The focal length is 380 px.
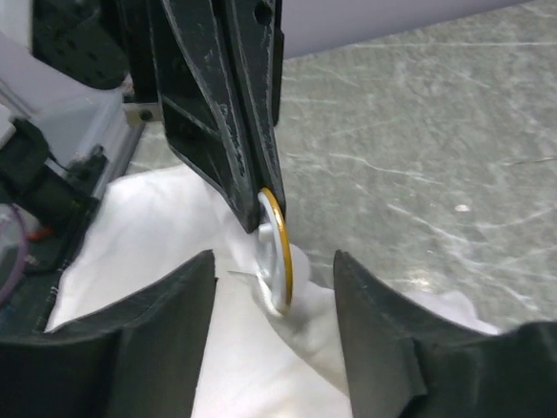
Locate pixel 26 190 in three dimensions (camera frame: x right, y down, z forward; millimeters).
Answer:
(-307, -23, 458)

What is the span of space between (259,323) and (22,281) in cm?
33.9

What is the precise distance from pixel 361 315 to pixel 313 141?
15.43 inches

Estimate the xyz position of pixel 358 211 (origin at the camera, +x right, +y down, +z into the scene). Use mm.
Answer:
(82, 2, 384)

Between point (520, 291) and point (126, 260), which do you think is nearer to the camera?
point (520, 291)

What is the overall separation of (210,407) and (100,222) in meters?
0.301

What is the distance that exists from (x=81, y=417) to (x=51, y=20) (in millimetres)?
256

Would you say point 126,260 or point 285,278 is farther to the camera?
point 126,260

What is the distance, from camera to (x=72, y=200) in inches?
20.33

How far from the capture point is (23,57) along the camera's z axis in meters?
0.689

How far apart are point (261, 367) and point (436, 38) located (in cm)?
47.7

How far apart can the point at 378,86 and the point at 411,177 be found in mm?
163

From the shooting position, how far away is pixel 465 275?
0.310 metres

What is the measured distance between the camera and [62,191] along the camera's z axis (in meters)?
0.501

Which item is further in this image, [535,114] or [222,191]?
[535,114]

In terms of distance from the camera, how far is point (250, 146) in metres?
0.138

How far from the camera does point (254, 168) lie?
0.137 m

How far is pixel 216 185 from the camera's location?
0.162 meters

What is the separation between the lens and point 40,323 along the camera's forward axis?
1.411ft

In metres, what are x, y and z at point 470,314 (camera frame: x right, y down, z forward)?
(0.151, 0.083, 0.289)

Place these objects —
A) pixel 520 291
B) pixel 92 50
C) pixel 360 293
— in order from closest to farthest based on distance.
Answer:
pixel 360 293, pixel 92 50, pixel 520 291

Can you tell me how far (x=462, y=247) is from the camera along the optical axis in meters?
0.325

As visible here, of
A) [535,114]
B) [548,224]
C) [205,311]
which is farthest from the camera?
[535,114]
